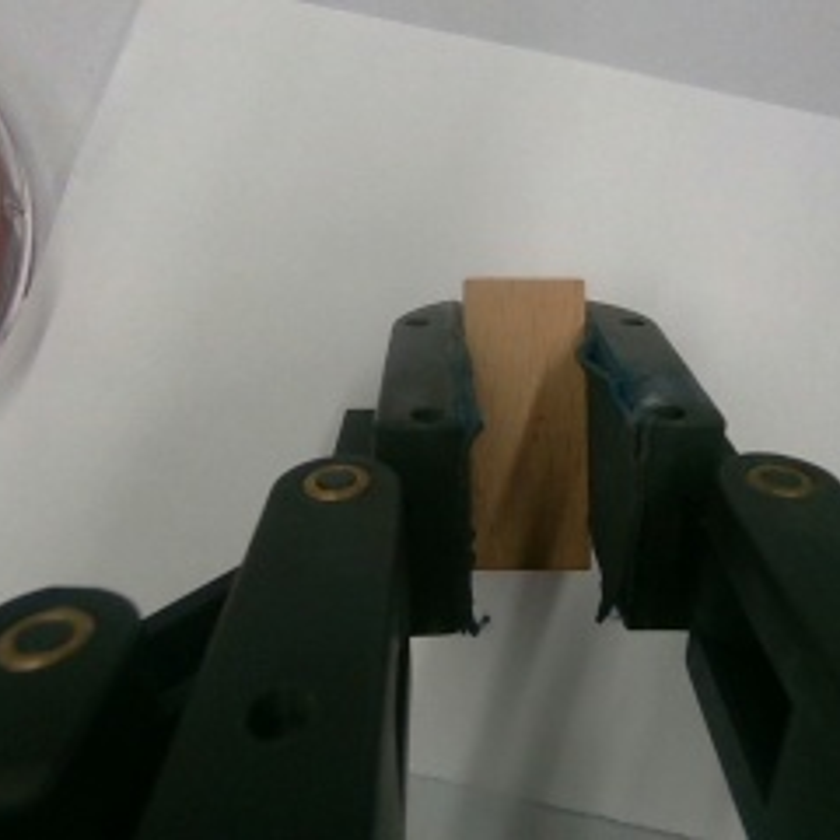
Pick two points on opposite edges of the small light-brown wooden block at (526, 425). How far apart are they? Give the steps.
Physical size ≈ 3.8 cm
Edge pixels: (522, 280), (530, 567)
Apparent size = √((530 − 522)² + (567 − 280)²) = 287 px
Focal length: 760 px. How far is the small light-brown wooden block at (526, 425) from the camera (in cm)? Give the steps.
Depth = focal length × physical size ÷ apparent size = 760 × 3.8 ÷ 287 = 10.1 cm
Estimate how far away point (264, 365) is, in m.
0.114
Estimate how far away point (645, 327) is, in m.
0.100
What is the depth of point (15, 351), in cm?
11.4
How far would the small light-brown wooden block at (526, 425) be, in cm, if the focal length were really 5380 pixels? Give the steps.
Depth = focal length × physical size ÷ apparent size = 5380 × 3.8 ÷ 287 = 71.2 cm
